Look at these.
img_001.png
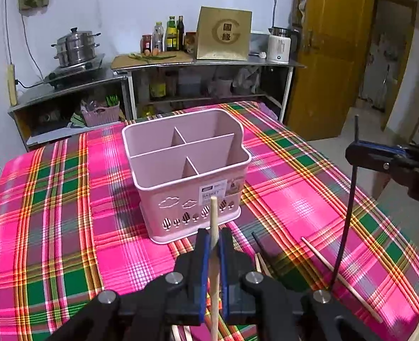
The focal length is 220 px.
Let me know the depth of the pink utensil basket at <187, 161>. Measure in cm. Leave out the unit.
27.8
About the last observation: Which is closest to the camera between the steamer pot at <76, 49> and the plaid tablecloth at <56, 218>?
plaid tablecloth
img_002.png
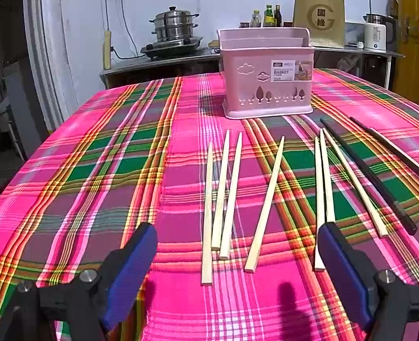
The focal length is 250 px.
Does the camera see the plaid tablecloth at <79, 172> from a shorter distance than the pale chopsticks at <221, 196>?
No.
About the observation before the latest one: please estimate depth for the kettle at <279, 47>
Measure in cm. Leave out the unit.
114.3
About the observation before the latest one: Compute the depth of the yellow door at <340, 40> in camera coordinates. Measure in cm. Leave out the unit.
126.8
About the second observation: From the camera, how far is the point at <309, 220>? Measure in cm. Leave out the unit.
18.6
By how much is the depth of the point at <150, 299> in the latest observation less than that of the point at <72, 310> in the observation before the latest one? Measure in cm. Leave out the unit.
5.3
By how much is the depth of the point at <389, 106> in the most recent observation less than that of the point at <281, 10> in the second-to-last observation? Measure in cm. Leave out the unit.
98.8
